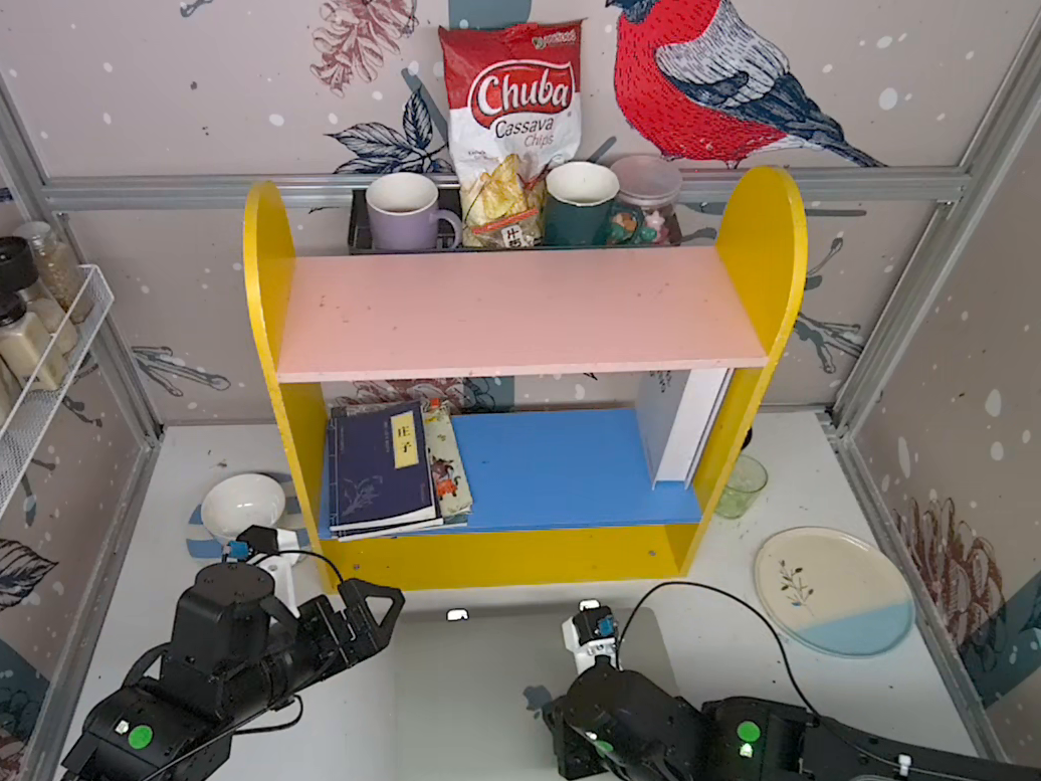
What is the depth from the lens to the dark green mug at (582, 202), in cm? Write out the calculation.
Edge pixels: (582, 157), (582, 246)
Physical size ≈ 10.7 cm
Apparent size = 246 - 157 = 89 px
Focal length ≈ 730 px
Depth = focal length * physical size / apparent size = 730 * 10.7 / 89 = 87.8 cm
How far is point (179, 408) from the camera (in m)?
1.253
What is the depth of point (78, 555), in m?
1.119
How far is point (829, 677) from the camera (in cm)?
97.3
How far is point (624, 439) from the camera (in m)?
1.003
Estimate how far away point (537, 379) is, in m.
1.234
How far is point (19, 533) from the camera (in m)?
0.947
